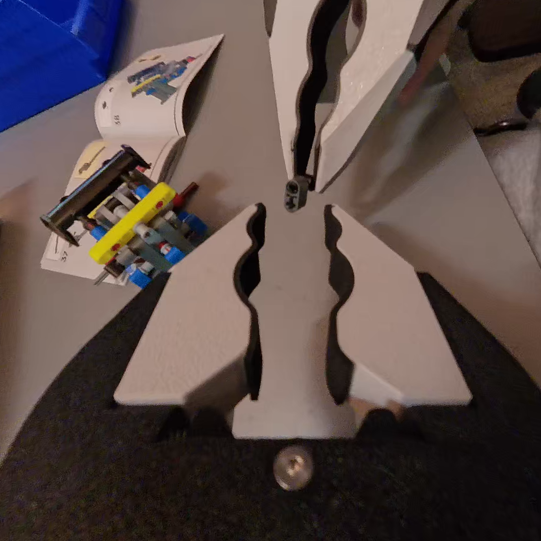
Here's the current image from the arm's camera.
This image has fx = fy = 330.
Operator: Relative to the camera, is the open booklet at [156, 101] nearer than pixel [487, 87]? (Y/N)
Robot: Y.
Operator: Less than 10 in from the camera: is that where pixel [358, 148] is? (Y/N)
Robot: Y.
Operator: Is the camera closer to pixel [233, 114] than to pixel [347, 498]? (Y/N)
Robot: N.
